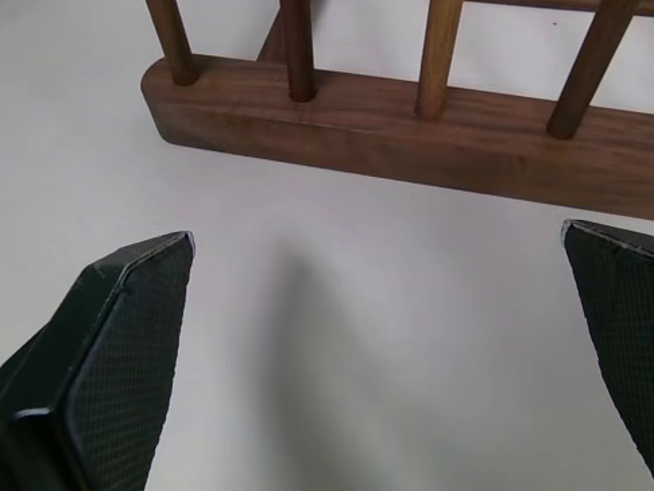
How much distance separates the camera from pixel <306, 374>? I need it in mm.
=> Estimated at 132 mm.
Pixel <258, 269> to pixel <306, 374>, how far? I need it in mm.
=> About 34 mm apart.
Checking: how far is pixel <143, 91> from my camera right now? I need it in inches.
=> Approximately 6.4 in.
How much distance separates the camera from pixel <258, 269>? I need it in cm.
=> About 15.0 cm.
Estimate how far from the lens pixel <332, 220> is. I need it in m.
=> I'd say 0.159 m.
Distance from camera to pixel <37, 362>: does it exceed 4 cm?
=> yes
